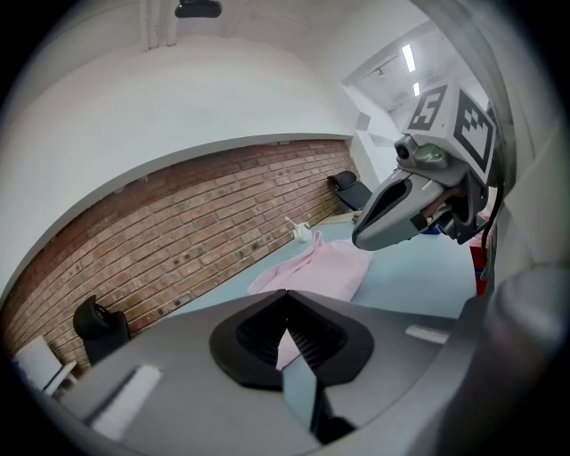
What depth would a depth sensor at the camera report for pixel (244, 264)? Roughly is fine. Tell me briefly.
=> Roughly 71 cm.
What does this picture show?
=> A wide-angle view from a robot's gripper shows a pale blue table with a pink cloth on it, another robot gripper with black-and-white markers to the right, and a brick wall and black chairs behind.
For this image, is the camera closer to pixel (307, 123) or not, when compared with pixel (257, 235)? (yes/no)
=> No.
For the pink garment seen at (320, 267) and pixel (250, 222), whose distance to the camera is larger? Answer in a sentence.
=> Pixel (250, 222) sits farther back.
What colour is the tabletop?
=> Pale blue.
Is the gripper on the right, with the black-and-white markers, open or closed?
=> It looks closed.
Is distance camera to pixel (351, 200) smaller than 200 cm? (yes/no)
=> Yes.
